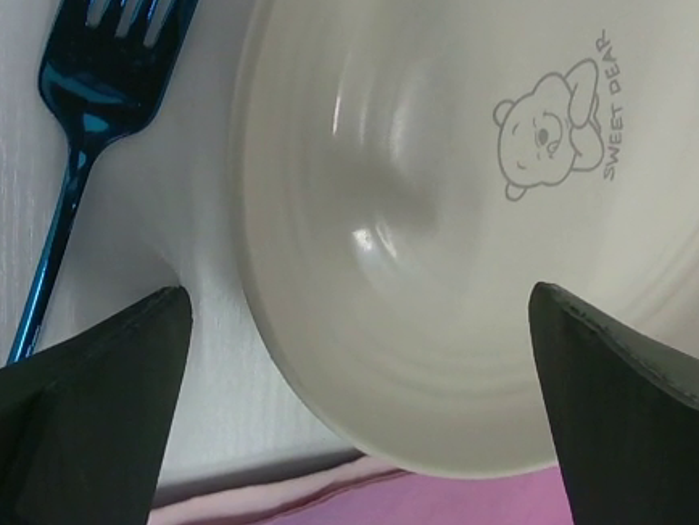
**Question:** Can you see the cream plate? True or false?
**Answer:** true

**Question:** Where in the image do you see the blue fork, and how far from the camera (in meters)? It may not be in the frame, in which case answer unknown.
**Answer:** (95, 74), 0.123 metres

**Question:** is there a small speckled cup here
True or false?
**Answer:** false

